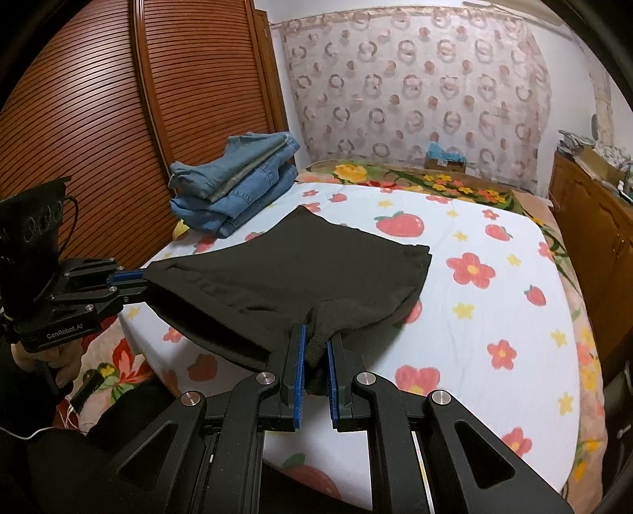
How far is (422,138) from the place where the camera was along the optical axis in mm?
1614

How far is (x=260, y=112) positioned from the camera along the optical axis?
1.055 m

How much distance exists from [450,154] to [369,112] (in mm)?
705

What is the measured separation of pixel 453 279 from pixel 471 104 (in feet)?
5.936

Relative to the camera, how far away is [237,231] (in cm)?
46.0

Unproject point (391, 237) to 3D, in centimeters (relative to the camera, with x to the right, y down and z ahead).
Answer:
(11.1, -5.2, 36.4)

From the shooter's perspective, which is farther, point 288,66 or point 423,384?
point 288,66

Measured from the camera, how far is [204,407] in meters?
0.065

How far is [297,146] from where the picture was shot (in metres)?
0.538

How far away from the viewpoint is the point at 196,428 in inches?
2.20

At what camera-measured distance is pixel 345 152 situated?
199.6 cm

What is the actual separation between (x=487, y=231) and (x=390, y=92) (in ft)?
5.693

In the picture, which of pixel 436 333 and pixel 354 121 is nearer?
pixel 436 333

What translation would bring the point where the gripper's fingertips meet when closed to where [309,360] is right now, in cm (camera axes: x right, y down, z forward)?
(-0.5, 0.1, -2.6)

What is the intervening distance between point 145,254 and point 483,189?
1619 millimetres

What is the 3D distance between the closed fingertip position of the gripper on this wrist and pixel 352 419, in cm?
6.3

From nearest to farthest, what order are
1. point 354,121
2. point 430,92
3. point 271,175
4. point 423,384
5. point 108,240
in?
point 423,384 → point 271,175 → point 108,240 → point 430,92 → point 354,121

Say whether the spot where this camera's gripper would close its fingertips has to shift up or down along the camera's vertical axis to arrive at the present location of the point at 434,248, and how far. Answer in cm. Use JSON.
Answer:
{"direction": "up", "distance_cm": 7.0}

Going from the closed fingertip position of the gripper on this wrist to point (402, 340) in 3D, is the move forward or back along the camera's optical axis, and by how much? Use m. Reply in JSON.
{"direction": "forward", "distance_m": 0.105}

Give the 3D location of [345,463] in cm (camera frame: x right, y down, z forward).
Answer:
(2.1, 14.8, 15.2)

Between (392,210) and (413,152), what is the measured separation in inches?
65.90

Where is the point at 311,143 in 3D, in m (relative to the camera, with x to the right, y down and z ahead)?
(-0.051, -1.169, 2.064)

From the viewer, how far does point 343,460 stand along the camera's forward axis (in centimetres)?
15.4

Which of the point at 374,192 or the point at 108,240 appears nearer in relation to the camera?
the point at 374,192

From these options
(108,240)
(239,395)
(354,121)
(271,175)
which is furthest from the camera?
(354,121)

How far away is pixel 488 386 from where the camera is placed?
0.174 meters

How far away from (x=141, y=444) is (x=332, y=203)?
0.479m
